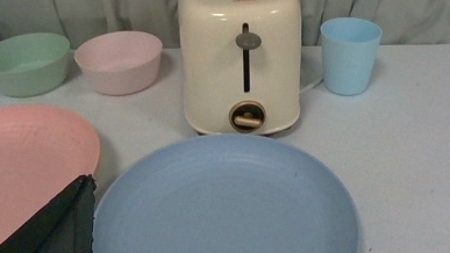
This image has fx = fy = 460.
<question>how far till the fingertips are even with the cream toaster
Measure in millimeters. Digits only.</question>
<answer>328</answer>
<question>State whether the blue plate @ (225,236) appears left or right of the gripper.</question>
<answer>left</answer>
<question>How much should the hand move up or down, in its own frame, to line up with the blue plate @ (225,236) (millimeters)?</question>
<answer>down: 257</answer>
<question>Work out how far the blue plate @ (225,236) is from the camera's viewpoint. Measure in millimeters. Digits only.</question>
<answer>406</answer>
